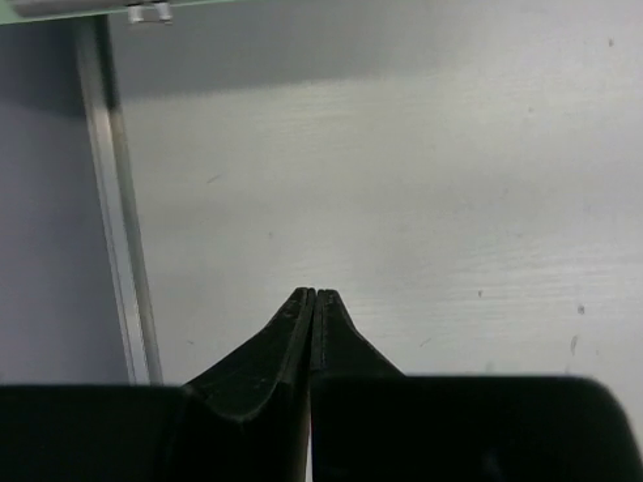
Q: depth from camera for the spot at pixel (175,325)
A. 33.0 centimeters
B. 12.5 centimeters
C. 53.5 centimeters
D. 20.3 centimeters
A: A.
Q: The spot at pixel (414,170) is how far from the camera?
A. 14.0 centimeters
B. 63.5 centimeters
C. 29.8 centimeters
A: C.
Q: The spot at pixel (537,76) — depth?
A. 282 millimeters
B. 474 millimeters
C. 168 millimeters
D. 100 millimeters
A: A.
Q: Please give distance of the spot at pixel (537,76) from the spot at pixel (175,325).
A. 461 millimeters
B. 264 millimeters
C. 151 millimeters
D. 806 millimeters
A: B.
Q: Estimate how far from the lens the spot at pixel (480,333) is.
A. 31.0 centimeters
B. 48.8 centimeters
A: A.
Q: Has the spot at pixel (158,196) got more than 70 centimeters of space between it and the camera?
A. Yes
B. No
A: B.
